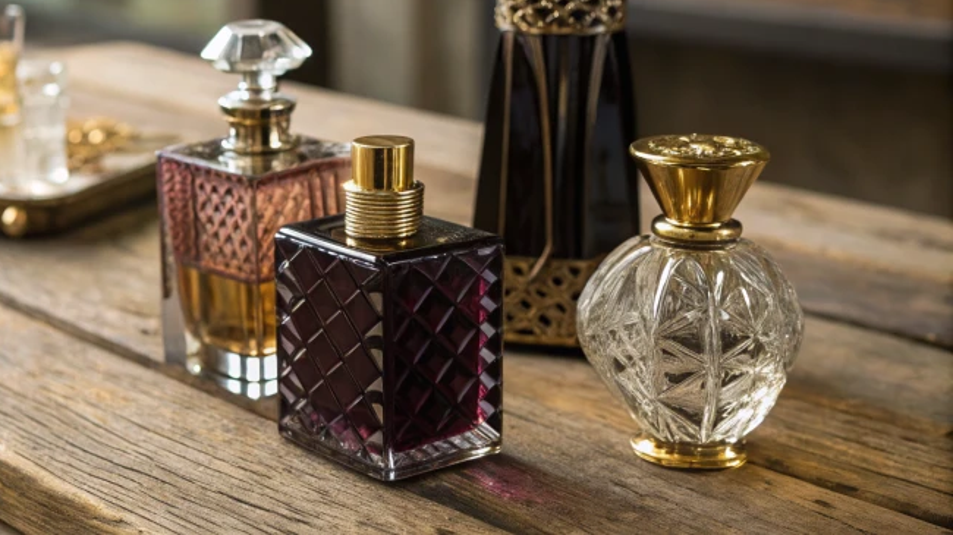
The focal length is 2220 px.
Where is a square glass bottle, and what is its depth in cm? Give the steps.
Location: (241, 211)
Endpoints: (211, 375), (270, 24)
Apparent size = sqrt((270 - 211)^2 + (375 - 24)^2) = 356 px
Actual size: about 13.6 cm
Distance = focal length * actual size / apparent size = 2220 * 13.6 / 356 = 84.8 cm
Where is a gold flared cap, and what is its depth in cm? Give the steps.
Location: (698, 183)
Endpoints: (644, 179), (752, 183)
Apparent size = sqrt((752 - 644)^2 + (183 - 179)^2) = 108 px
Actual size: about 3.6 cm
Distance = focal length * actual size / apparent size = 2220 * 3.6 / 108 = 74.0 cm
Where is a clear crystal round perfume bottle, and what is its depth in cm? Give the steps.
Location: (692, 308)
Endpoints: (689, 466), (695, 135)
Apparent size = sqrt((695 - 689)^2 + (466 - 135)^2) = 331 px
Actual size: about 11.2 cm
Distance = focal length * actual size / apparent size = 2220 * 11.2 / 331 = 75.1 cm
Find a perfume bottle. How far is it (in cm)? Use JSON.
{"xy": [559, 135], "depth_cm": 86.4}
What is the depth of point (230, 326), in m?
0.857
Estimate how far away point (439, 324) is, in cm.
75.8
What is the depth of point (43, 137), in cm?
108.2
